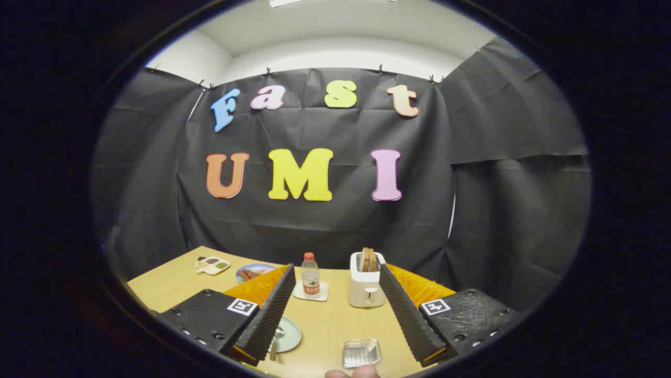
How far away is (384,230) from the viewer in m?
0.854

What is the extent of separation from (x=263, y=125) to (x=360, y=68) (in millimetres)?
830

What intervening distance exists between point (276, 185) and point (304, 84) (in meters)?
0.773

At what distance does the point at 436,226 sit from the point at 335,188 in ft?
1.973

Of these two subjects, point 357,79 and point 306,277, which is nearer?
point 306,277

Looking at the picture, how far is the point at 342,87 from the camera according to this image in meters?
0.881

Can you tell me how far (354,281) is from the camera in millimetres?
428

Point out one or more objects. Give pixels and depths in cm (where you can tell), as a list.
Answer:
- red cap [309, 256]: 46.5 cm
- white coaster [323, 294]: 51.8 cm
- small white divided dish [213, 265]: 55.8 cm
- pale green plate [291, 336]
- wire cutlery holder [361, 353]
- light wooden table [330, 325]

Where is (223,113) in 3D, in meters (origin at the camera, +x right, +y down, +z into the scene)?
(-0.808, -0.622, 0.825)

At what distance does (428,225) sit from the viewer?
0.809 metres

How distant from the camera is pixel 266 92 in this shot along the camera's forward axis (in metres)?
0.855

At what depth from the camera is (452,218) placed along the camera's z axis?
0.786m

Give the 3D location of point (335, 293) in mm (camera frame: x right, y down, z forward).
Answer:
(-18, 444, 534)

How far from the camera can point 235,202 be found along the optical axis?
2.711 feet

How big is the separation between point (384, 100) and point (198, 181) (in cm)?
134.1

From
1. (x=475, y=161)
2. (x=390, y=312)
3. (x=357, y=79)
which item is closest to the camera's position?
(x=390, y=312)

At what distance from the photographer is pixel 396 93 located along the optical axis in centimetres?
86.7

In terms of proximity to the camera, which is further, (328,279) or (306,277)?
(328,279)
